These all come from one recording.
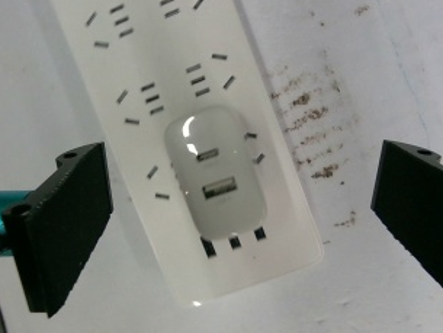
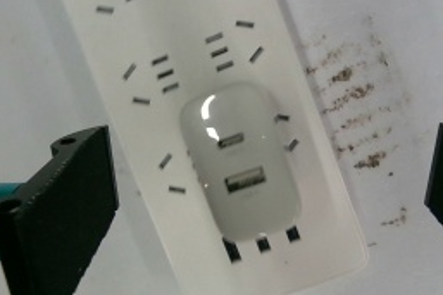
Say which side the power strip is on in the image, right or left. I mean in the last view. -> left
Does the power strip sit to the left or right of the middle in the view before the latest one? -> left
